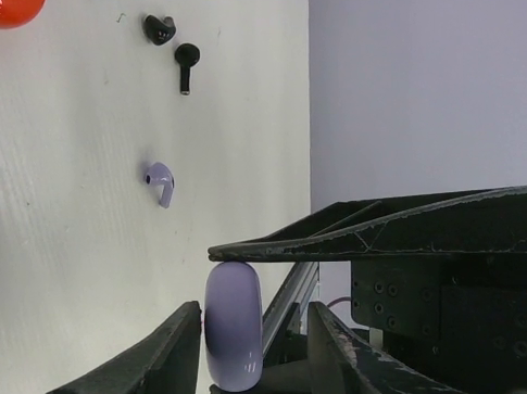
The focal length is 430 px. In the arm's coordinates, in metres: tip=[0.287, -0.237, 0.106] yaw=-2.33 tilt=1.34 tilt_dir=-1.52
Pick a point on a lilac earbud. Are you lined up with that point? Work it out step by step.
Lilac earbud: pixel (160, 175)
Going straight down, the gripper lands at: (250, 306)
Error right in the picture ≈ 0.092 m, ignoring height (the point only appears left of the landing spot because of the viewpoint)
Error up in the picture ≈ 0.056 m
Picture right, in the arm's axes = (cos(yaw), sin(yaw)) = (cos(-2.33), sin(-2.33)) = (-0.688, -0.725)
Picture up, in the arm's axes = (-sin(yaw), cos(yaw)) = (0.725, -0.688)
Move = error right × picture right + error up × picture up = 0.092 × (-0.688, -0.725) + 0.056 × (0.725, -0.688) = (-0.023, -0.105) m
Target = tip + move = (0.287, -0.237) + (-0.023, -0.105) = (0.264, -0.342) m
Length of the move = √((-0.023)² + (-0.105)²) = 0.107 m
Lined up (within 0.02 m)? 0.107 ≥ 0.02, so no
